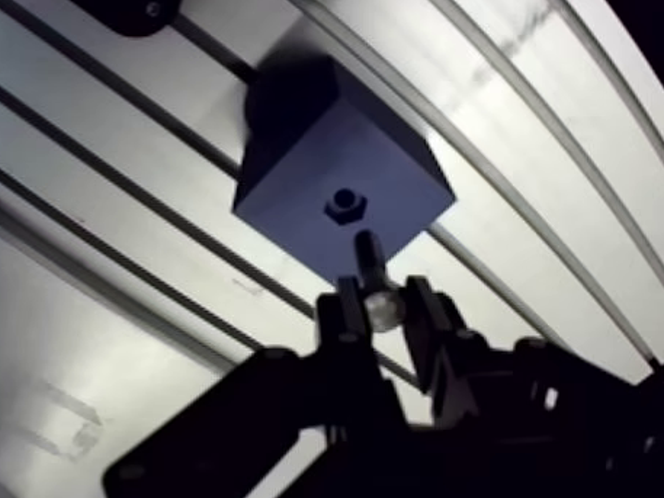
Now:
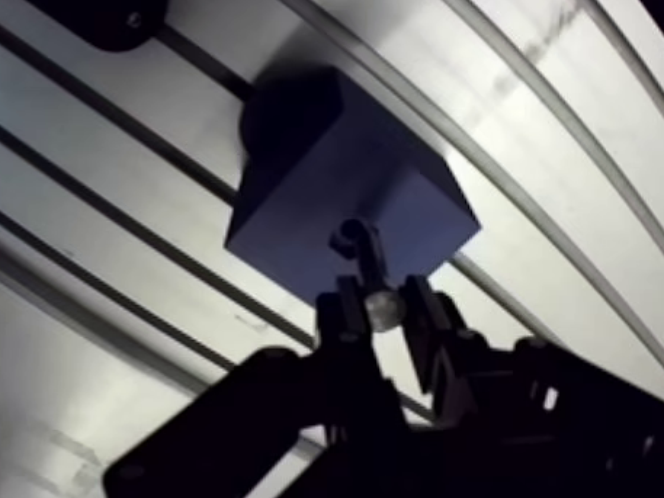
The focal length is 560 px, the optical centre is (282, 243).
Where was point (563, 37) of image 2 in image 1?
[536, 34]
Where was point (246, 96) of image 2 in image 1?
[250, 80]
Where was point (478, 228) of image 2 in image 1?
[454, 200]
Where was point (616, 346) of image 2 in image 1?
[582, 315]
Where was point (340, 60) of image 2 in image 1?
[336, 50]
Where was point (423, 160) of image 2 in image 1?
[408, 143]
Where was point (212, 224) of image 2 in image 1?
[217, 194]
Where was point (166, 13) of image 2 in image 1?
[181, 4]
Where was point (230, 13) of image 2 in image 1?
[238, 6]
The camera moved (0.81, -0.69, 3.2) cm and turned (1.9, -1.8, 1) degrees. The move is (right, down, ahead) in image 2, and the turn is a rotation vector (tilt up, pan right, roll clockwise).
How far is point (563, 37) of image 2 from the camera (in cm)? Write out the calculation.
Same point in image 1: (536, 34)
Lens distortion: too large to triangulate
Estimated depth ≈ 23.6 cm
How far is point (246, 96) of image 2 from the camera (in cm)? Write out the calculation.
Same point in image 1: (250, 80)
Lens distortion: small
With the camera's turn undone = (250, 80) rotated by (-1.9, 1.8, -1) degrees = (265, 101)
Shift in x = 265 - 246 = 19 px
Pixels from centre = 265 - 282 = -17 px
Depth = (focal length × move right - pixels from centre × move ahead) / shift = (560 × 0.81 - (-17) × 3.2) / 19 = (453.6 - (-54.4)) / 19 = 508 / 19 = 26.7 cm
